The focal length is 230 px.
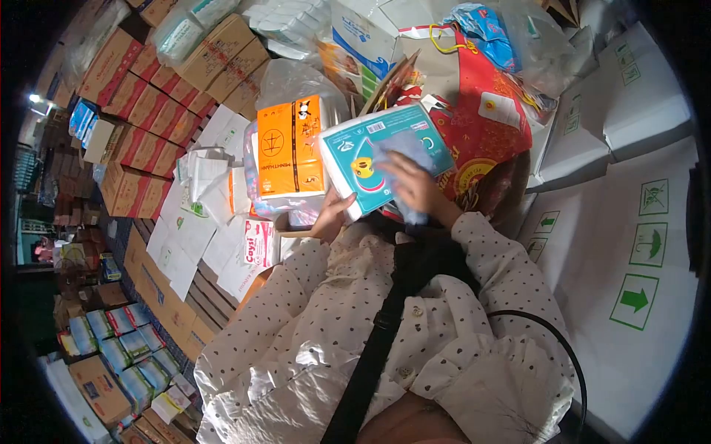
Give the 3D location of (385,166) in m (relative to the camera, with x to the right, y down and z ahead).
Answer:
(0.055, -0.109, 0.450)

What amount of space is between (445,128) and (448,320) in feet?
1.680

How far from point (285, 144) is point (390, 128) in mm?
313

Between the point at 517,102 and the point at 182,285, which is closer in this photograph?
the point at 517,102

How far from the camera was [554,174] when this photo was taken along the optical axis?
45.6cm

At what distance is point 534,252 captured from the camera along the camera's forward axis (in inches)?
14.27

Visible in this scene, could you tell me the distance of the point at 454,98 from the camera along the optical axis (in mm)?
547

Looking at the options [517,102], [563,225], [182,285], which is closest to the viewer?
[563,225]

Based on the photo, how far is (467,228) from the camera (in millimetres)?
380

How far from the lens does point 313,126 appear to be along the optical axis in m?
0.597

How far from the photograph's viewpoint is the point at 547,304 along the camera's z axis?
203 millimetres

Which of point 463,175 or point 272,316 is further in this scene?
point 463,175

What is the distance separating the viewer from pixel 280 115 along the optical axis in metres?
0.603

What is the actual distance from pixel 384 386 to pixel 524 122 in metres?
0.667

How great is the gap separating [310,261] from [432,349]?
0.289 metres

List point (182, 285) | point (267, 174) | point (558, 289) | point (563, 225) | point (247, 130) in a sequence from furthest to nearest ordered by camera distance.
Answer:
1. point (182, 285)
2. point (247, 130)
3. point (267, 174)
4. point (563, 225)
5. point (558, 289)

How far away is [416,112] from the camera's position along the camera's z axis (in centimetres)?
50.6

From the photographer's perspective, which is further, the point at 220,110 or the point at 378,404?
the point at 220,110

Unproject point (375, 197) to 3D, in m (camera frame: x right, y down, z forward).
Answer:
(0.034, -0.047, 0.461)

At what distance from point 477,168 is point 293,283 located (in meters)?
0.508

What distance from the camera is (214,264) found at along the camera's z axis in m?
1.431

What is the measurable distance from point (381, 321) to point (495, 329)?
152mm

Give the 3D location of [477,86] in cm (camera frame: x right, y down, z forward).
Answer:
(31.9, -35.9, 47.4)
